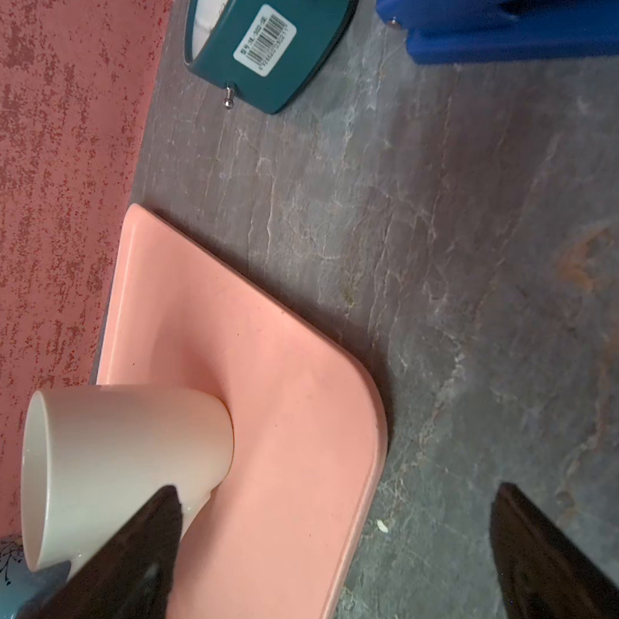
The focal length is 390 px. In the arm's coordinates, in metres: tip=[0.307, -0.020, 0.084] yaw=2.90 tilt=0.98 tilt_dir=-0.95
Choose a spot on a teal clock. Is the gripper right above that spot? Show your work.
Teal clock: at (270, 6)
Where the gripper would land: (475, 449)
Error right in the picture ≈ -0.068 m
Error up in the picture ≈ 0.180 m
Picture right, in the arm's axes = (cos(yaw), sin(yaw)) = (cos(2.90), sin(2.90)) = (-0.971, 0.239)
Picture up, in the arm's axes = (-sin(yaw), cos(yaw)) = (-0.239, -0.971)
Move = error right × picture right + error up × picture up = -0.068 × (-0.971, 0.239) + 0.180 × (-0.239, -0.971) = (0.023, -0.191) m
New position = tip + move = (0.307, -0.020) + (0.023, -0.191) = (0.330, -0.211) m
Distance to move = √(0.023² + (-0.191)²) = 0.192 m
Lined up (within 0.02 m)? 0.192 ≥ 0.02, so no
